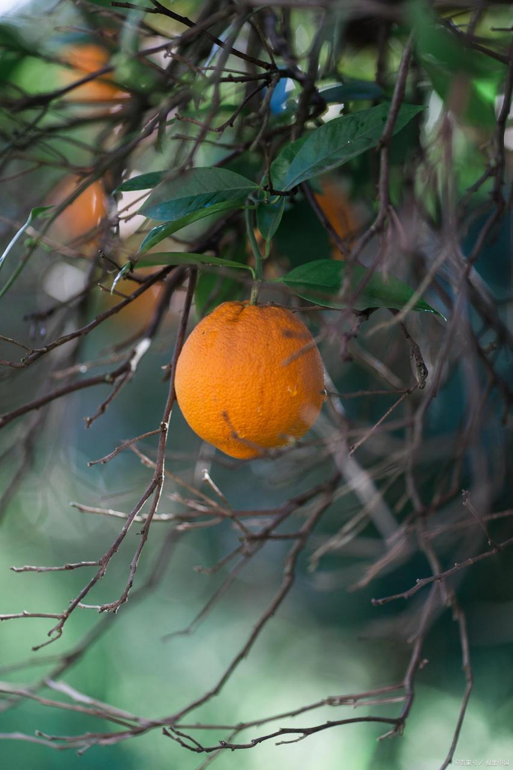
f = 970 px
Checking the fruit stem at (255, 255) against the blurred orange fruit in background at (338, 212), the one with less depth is the fruit stem.
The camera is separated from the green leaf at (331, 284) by 49 centimetres.
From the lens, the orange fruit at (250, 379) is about 50 centimetres away.
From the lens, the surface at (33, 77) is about 81 centimetres away.
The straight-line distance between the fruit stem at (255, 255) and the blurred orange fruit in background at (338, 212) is 26 centimetres.
